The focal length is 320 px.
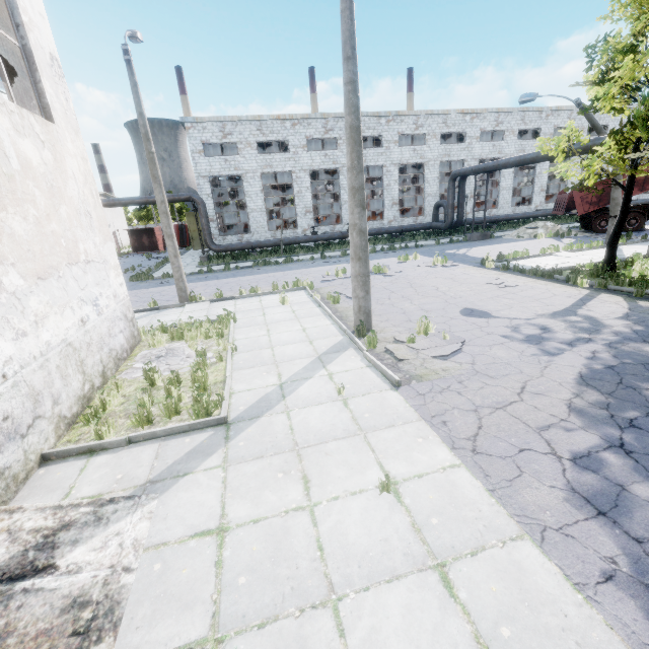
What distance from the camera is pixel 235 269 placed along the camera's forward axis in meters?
21.9

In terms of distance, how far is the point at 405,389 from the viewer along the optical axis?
5.91m

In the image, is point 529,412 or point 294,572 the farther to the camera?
point 529,412

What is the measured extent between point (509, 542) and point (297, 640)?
2.14 meters

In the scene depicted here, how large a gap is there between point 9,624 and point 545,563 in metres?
4.64

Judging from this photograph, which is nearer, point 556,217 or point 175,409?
point 175,409

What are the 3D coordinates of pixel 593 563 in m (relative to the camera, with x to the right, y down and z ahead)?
(2.42, 2.15, 2.92)

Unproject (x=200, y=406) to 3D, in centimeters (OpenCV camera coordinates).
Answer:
(-211, 138, 550)

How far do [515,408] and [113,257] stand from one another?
985cm

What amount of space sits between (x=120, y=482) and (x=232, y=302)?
30.8 ft

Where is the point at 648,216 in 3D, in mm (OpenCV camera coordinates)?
(21950, -7317, 21984)

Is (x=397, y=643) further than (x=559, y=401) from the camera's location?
No

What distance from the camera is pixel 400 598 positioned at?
2.79 metres

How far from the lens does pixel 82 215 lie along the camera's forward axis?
7.35 metres

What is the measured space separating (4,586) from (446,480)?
14.8 feet

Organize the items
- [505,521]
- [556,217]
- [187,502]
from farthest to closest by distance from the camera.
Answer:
[556,217], [187,502], [505,521]

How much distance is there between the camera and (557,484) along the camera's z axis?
3.74 metres

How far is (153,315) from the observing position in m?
12.3

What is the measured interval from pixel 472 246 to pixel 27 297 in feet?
75.9

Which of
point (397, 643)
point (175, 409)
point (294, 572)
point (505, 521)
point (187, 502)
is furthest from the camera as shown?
point (175, 409)

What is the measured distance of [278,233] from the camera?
31.2m

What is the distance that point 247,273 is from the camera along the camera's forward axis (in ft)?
65.2

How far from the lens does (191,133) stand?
27.1 metres
